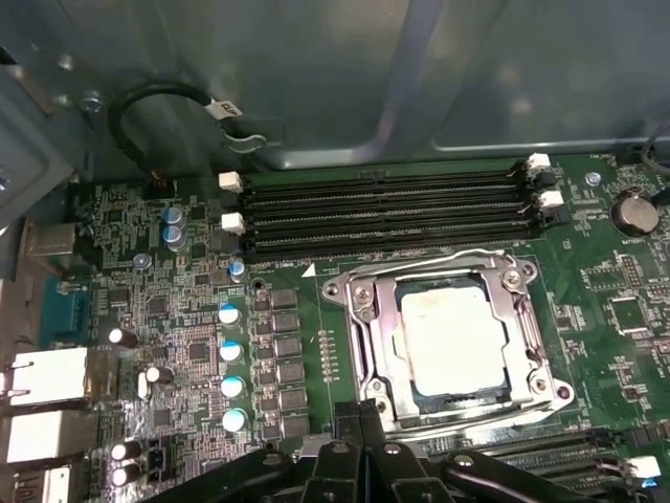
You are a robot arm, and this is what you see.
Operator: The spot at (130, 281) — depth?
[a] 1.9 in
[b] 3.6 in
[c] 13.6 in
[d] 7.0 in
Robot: d
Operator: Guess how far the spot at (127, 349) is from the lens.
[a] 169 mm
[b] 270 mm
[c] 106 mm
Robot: a
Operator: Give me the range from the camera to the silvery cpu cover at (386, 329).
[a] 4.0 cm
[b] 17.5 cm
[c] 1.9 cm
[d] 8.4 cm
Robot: b
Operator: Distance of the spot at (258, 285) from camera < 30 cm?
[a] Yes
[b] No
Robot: a
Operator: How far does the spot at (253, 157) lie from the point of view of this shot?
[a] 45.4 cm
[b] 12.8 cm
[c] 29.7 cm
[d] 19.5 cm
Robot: d
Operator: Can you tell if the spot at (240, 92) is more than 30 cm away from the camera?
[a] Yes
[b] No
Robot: b
